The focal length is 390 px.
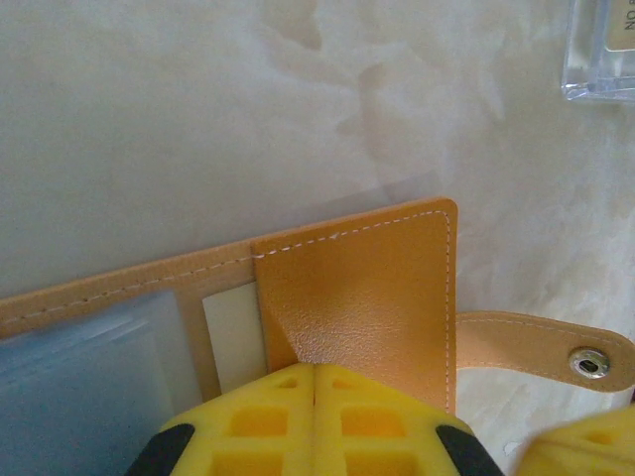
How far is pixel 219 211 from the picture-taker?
78 millimetres

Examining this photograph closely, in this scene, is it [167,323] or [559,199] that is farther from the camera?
[559,199]

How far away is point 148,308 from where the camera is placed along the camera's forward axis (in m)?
0.07

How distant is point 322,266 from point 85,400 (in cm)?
5.2

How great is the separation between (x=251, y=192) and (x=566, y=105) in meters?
0.13

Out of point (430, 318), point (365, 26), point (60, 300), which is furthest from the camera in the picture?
point (430, 318)

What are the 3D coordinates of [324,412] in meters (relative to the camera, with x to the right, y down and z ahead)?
(0.002, 0.030, 0.067)

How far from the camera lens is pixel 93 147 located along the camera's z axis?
64 millimetres

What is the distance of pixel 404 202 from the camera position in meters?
0.10

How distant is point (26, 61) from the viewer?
57 mm

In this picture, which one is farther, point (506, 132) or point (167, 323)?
point (506, 132)

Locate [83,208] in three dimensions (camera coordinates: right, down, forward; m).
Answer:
(-0.038, -0.005, 0.065)

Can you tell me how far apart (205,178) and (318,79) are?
0.03 meters

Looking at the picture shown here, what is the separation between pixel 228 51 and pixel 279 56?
0.01m

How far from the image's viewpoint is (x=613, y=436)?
0.08 metres

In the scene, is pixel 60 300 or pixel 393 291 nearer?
pixel 60 300

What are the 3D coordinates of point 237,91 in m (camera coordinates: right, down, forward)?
(-0.014, -0.029, 0.075)

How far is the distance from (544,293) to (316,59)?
0.14 meters

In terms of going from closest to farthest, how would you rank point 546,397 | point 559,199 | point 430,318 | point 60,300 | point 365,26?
point 60,300, point 365,26, point 430,318, point 559,199, point 546,397

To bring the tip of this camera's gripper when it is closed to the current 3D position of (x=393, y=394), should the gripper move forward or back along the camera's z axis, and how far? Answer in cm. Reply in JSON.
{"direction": "back", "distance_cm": 2.0}

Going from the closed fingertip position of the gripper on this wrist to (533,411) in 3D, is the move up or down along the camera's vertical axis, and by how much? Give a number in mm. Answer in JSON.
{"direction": "down", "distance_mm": 43}

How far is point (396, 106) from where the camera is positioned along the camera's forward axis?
0.318 ft

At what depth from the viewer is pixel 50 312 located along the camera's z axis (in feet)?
0.21

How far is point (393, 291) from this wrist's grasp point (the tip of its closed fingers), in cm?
3.1

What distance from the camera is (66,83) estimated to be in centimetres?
6.0

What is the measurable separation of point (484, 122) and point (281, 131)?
0.07 metres

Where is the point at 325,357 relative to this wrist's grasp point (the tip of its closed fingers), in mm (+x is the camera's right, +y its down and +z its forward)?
(3, -6, 1)
